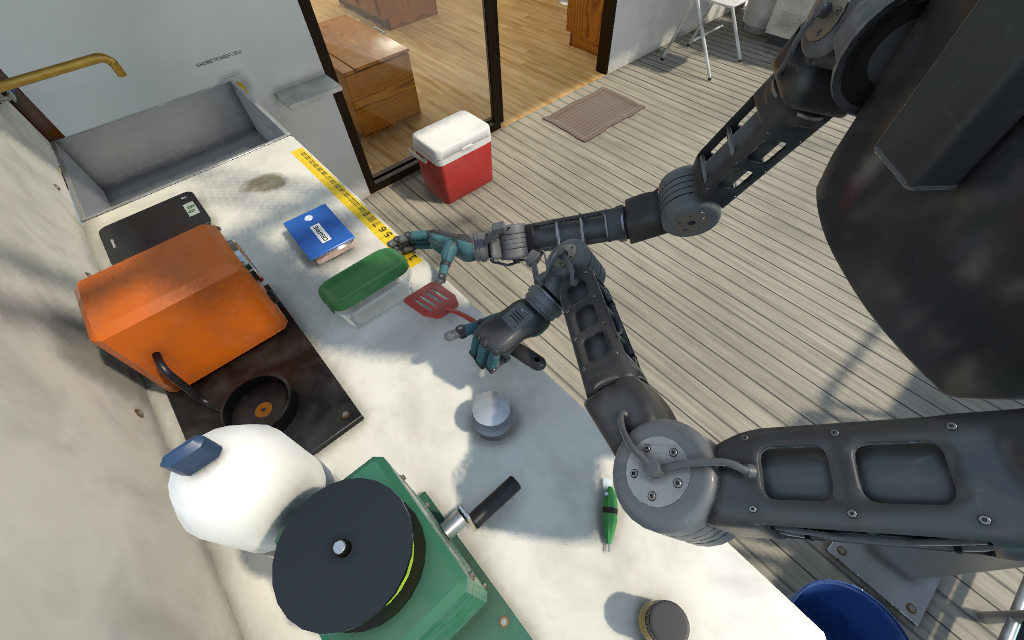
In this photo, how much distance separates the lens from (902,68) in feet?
1.33

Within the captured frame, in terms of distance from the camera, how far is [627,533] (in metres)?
0.60

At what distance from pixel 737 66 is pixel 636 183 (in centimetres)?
172.6

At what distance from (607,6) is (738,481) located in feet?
11.51

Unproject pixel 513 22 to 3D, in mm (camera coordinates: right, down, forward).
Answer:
(14, -2767, 3927)

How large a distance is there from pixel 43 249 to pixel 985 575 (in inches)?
99.56

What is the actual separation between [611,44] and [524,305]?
324.4 cm

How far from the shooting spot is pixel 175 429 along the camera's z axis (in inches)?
28.38

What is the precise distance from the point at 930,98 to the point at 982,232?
0.11 metres

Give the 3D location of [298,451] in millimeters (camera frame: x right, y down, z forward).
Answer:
(-228, 140, 450)

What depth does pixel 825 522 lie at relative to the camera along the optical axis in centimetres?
28.6

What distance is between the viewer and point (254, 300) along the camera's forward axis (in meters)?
0.72

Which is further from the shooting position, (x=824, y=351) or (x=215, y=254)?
(x=824, y=351)

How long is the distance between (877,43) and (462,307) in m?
0.68

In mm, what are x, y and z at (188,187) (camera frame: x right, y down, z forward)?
(-862, -353, 1125)

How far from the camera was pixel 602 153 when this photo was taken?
2657 millimetres

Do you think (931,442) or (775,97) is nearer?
(931,442)

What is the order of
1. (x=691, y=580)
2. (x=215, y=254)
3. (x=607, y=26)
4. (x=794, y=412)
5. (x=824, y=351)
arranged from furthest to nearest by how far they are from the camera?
1. (x=607, y=26)
2. (x=824, y=351)
3. (x=794, y=412)
4. (x=215, y=254)
5. (x=691, y=580)

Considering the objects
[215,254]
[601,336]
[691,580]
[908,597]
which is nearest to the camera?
[601,336]

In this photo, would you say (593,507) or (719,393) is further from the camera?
(719,393)

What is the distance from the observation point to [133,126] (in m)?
1.39

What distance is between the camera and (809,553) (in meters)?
1.34

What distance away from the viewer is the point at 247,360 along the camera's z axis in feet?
2.56
